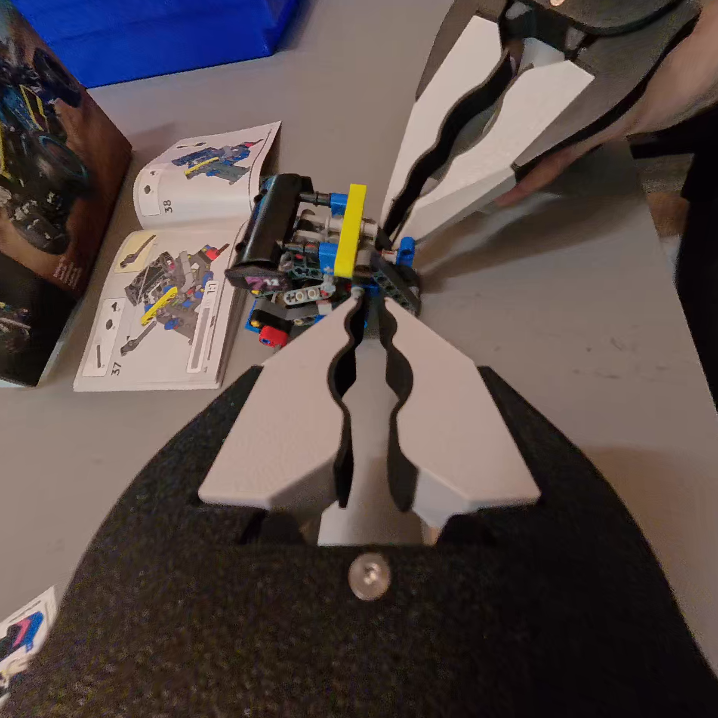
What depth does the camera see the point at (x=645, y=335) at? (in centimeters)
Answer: Around 16.5 centimeters.
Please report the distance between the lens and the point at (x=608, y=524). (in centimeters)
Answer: Around 6.1 centimeters.
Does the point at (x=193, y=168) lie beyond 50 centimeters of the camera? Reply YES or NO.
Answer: NO.
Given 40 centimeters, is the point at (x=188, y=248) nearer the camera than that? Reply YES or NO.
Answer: YES.
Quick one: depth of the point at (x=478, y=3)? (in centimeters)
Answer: Around 14.0 centimeters.
